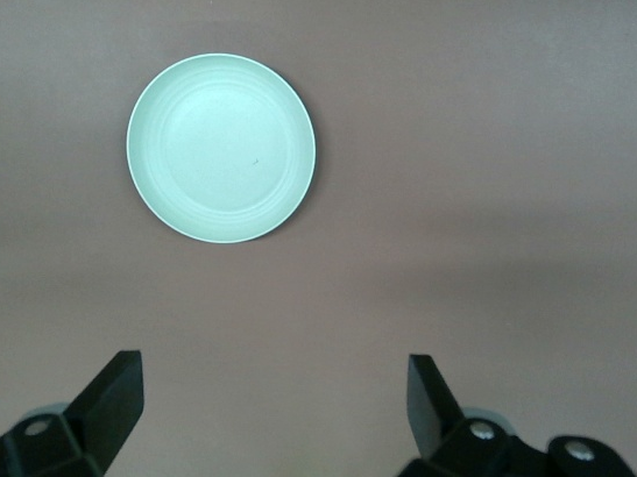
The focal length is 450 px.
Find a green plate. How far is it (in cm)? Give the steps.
Position in the image: (221, 148)
Endpoints: (126, 148), (316, 148)
Size in the image = 316 - 126 = 190 px
True size ≈ 22.8 cm
Distance = focal length · true size / size in the image = 450 · 22.8 / 190 = 54.0 cm
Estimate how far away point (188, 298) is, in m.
0.596
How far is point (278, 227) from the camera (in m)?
0.577
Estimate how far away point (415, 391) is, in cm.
13.7
